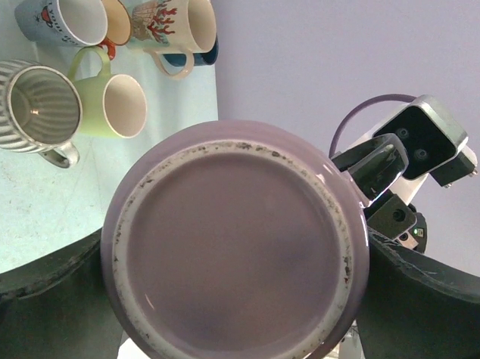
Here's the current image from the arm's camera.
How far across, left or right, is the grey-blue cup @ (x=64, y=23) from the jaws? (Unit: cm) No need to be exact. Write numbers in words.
left: twenty centimetres
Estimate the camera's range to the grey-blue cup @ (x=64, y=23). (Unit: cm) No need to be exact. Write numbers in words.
thirty-five centimetres
